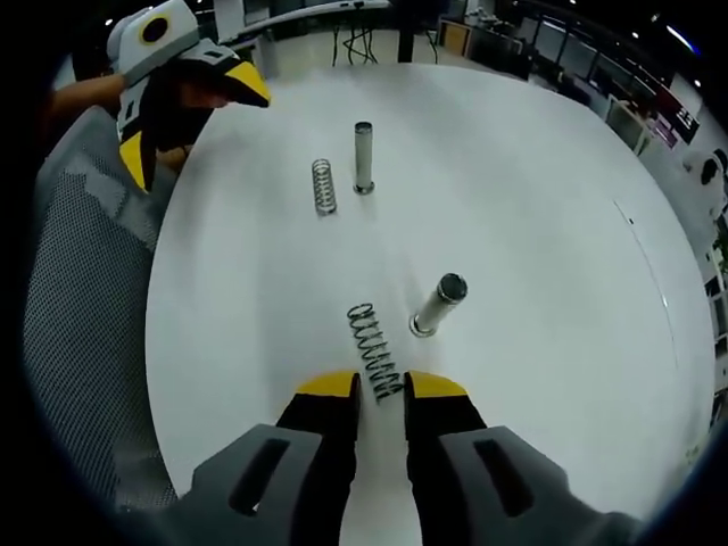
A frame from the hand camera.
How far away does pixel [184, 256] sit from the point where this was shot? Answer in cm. Looks like 15.6 cm.
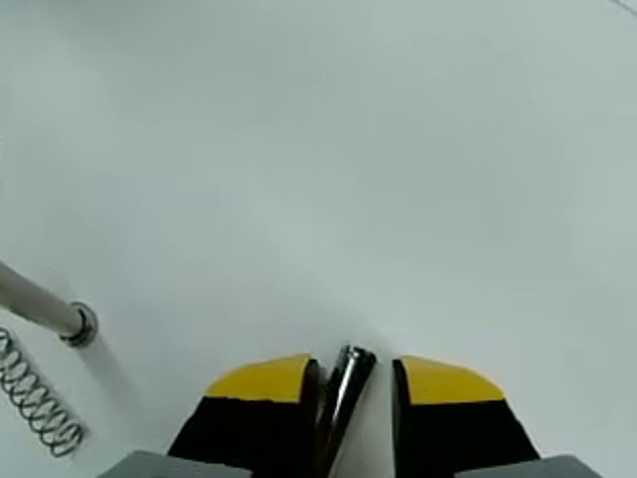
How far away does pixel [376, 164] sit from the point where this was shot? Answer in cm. Looks like 16.4 cm.
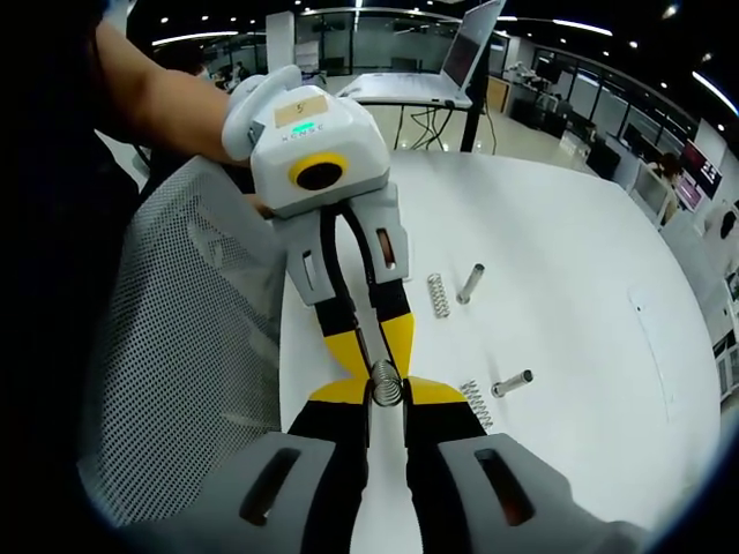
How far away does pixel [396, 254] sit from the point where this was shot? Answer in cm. Looks like 15.0 cm.
